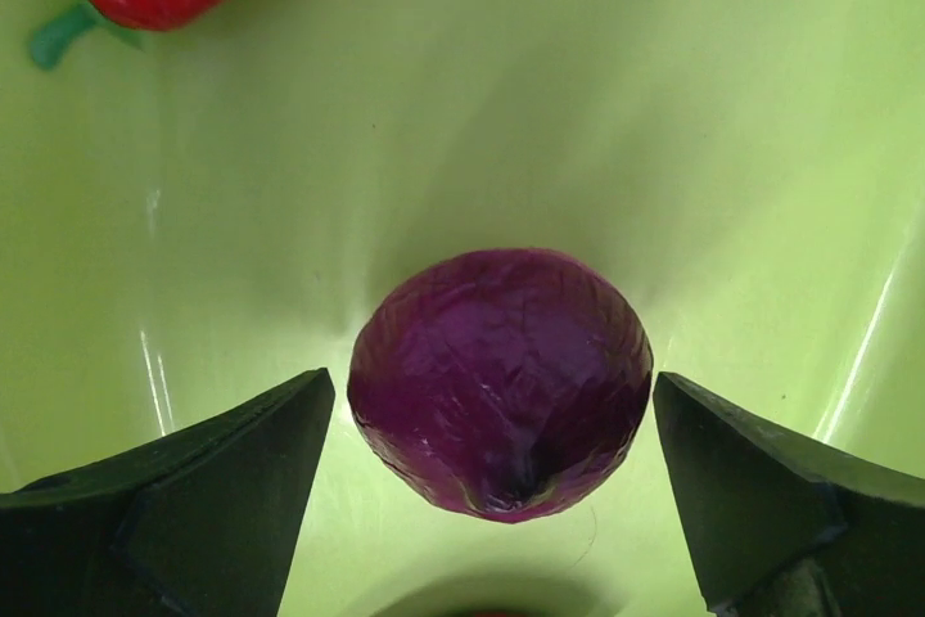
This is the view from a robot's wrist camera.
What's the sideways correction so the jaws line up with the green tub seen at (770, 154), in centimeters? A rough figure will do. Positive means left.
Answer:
-8
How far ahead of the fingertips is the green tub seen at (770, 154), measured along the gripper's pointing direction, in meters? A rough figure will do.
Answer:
0.05
